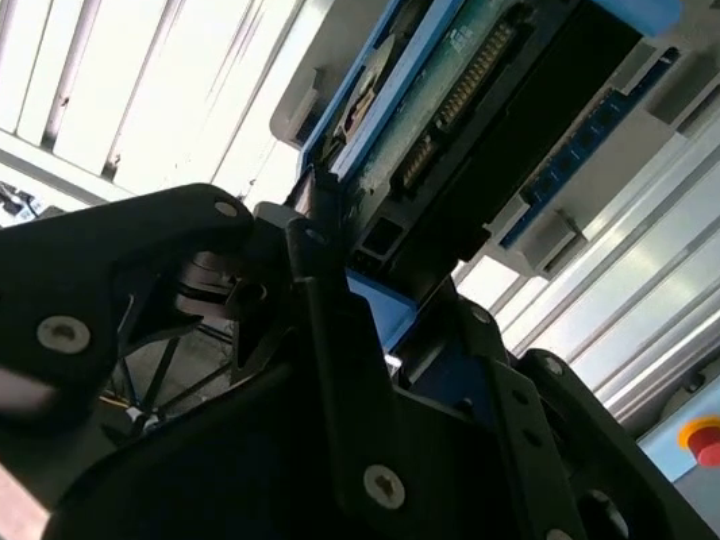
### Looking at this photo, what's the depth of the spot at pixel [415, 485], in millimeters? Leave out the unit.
68

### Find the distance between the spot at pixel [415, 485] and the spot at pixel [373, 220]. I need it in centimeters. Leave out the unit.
6.5

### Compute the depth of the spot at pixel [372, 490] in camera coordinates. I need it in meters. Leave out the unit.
0.064

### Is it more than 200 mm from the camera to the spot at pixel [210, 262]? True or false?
False

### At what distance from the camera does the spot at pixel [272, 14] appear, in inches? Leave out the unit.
11.3

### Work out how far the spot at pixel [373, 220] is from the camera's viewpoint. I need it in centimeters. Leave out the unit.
12.1

